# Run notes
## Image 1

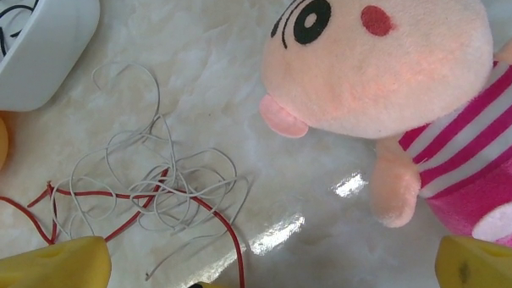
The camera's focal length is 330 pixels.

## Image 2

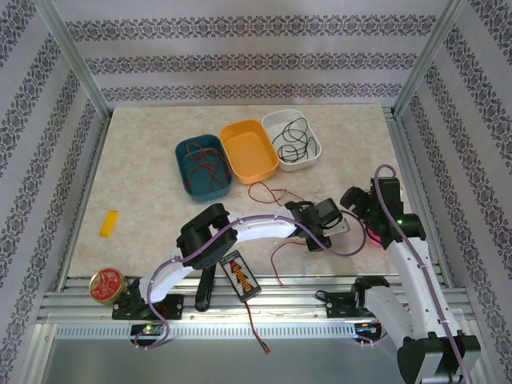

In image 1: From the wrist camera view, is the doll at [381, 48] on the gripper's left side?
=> No
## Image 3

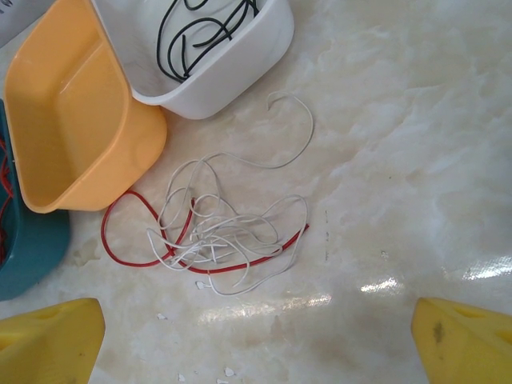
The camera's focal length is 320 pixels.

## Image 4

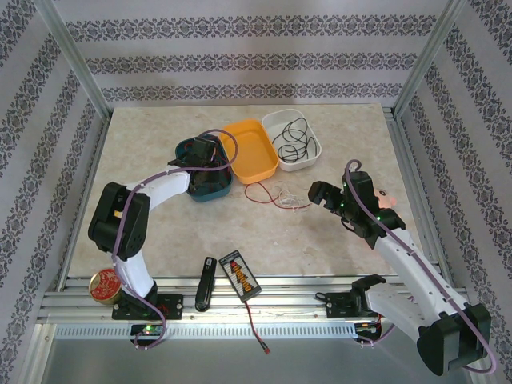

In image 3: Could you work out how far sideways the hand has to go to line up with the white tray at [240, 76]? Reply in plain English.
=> I'd say 13 mm to the left.
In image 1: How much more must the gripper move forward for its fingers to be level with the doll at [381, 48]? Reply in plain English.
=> 73 mm more.
